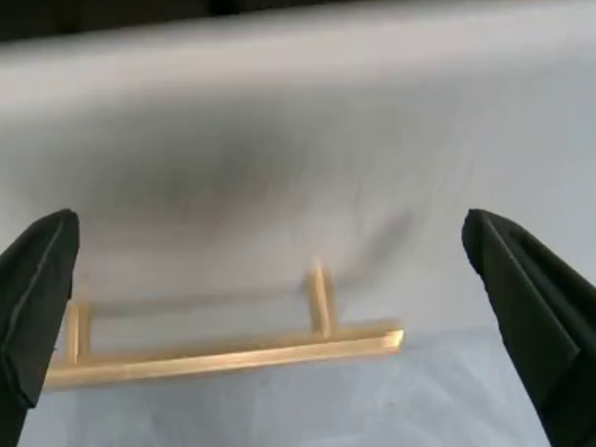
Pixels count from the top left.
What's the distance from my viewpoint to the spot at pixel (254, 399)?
Approx. 0.632 metres
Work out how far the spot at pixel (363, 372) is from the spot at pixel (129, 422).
Approx. 0.299 metres
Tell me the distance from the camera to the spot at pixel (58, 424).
Approx. 0.601 metres
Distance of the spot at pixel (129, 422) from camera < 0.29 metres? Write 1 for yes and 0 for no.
0
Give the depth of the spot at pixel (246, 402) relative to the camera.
Approx. 0.630 metres
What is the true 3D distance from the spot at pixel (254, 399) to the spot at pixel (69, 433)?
Approx. 0.235 metres
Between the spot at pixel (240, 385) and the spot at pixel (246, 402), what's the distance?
Approx. 0.023 metres
